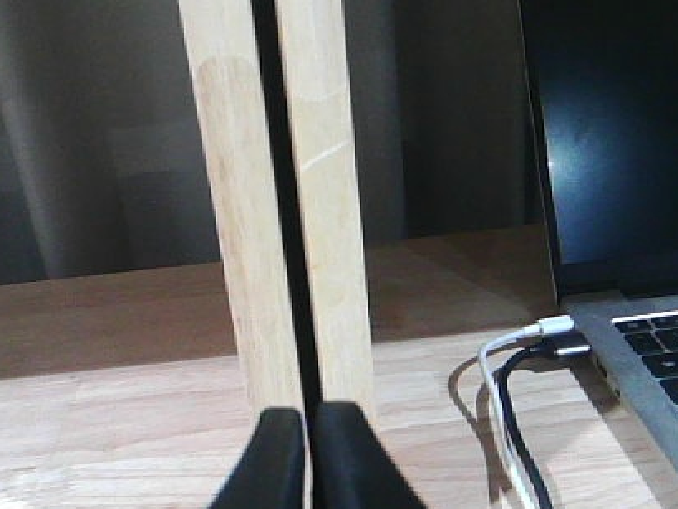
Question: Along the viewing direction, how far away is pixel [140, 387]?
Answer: Looks like 0.435 m.

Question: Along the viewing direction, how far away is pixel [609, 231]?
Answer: Looks like 0.454 m.

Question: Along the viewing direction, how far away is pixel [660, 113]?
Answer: Looks like 0.456 m.

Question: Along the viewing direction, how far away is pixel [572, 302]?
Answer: Looks like 0.445 m.

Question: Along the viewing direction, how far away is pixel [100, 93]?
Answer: Looks like 0.597 m.

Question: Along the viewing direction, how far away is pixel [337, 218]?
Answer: Looks like 0.185 m.

